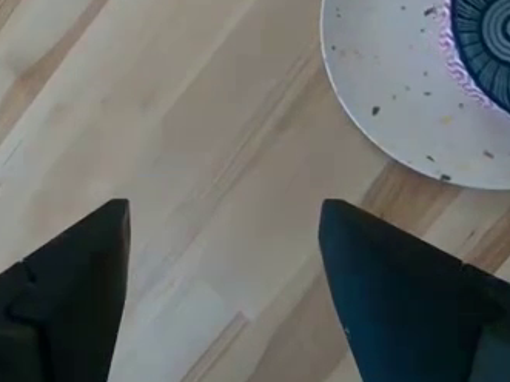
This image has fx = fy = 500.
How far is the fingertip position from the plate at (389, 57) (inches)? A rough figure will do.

10

